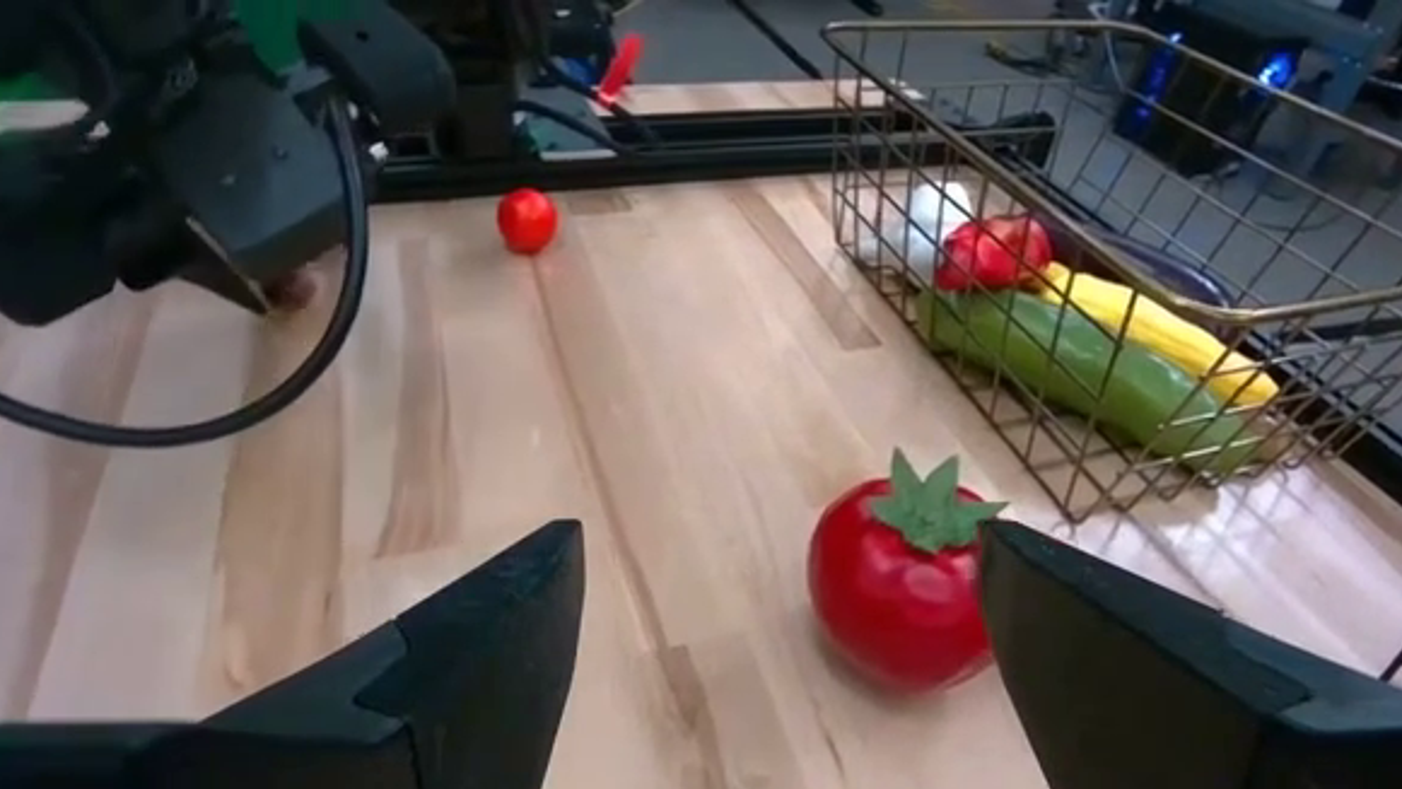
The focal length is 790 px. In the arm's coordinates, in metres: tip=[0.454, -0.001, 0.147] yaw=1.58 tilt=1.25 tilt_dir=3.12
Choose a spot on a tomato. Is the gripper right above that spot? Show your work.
Tomato: pixel (524, 213)
Spot straight below the gripper: below the picture
Error right in the picture ≈ -0.113 m
Error up in the picture ≈ 0.338 m
Picture right, in the arm's axes = (cos(yaw), sin(yaw)) = (cos(1.58), sin(1.58)) = (-0.009, 1.000)
Picture up, in the arm's axes = (-sin(yaw), cos(yaw)) = (-1.000, -0.009)
Move = error right × picture right + error up × picture up = -0.113 × (-0.009, 1.000) + 0.338 × (-1.000, -0.009) = (-0.337, -0.116) m
New position = tip + move = (0.454, -0.001) + (-0.337, -0.116) = (0.117, -0.117) m
Length of the move = √((-0.337)² + (-0.116)²) = 0.356 m
Lined up (within 0.02 m)? 0.356 ≥ 0.02, so no
